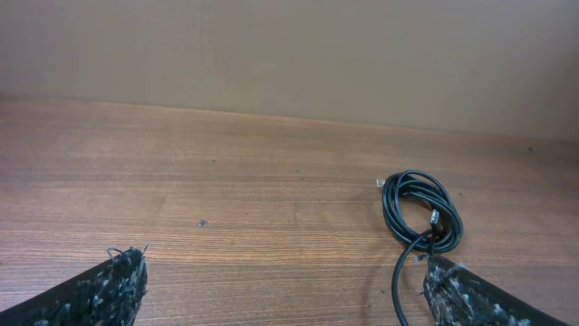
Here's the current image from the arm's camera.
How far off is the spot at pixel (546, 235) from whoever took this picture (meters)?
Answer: 0.412 meters.
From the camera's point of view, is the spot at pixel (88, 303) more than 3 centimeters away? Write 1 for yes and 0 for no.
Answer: 1
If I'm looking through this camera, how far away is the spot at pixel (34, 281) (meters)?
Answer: 0.253 meters.
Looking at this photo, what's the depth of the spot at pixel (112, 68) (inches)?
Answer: 21.5 inches.
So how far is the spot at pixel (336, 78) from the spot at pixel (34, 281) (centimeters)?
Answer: 54.9 centimeters.
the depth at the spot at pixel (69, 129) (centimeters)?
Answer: 46.7 centimeters.
